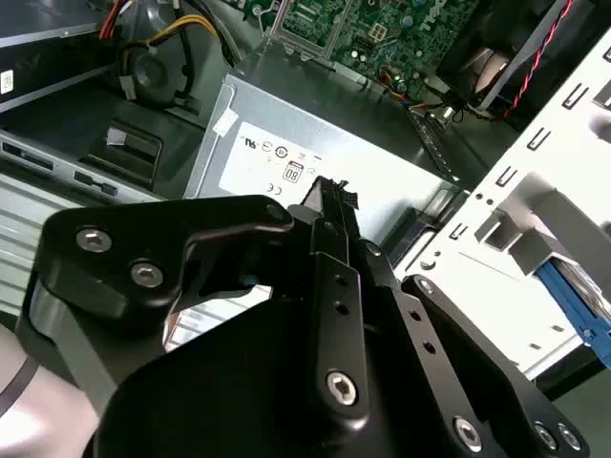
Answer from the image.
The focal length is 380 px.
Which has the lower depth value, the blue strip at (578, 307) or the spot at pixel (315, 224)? the spot at pixel (315, 224)
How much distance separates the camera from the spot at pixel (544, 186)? approx. 370 mm
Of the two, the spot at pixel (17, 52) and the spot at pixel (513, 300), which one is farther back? the spot at pixel (513, 300)
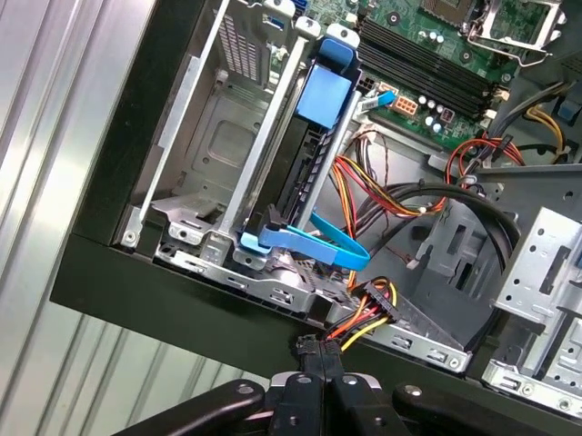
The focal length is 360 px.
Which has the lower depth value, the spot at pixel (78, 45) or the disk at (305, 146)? the disk at (305, 146)
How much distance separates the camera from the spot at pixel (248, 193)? approx. 198 mm
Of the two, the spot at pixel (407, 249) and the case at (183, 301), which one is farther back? the spot at pixel (407, 249)
